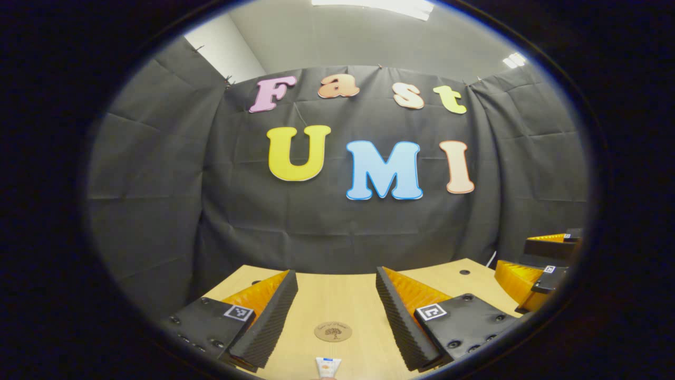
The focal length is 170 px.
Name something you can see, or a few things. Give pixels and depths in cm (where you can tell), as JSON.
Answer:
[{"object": "light wooden desk", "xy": [348, 295], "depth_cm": 53.1}, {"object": "white toothpaste tube", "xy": [327, 366]}, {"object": "round brown coaster", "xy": [333, 331]}]

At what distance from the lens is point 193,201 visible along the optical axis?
2.562 ft

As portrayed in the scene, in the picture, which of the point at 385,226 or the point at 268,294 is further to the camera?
the point at 385,226

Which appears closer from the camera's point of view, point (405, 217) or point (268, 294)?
point (268, 294)

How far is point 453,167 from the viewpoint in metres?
0.832

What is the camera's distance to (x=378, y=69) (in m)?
0.960

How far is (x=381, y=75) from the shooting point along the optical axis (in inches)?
37.47

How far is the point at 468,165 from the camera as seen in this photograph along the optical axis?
825 millimetres

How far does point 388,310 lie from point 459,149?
111.0 cm

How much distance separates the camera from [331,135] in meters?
0.922

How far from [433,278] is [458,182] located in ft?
2.099

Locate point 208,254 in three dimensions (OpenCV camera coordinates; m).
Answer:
(-0.897, 0.481, 0.829)

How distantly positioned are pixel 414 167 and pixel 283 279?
0.917m

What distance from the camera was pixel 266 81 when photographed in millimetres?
957

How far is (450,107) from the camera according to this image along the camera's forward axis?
85.1 centimetres

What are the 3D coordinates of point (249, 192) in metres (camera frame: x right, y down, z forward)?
(-0.515, -0.006, 0.881)

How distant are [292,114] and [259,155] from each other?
0.353 metres
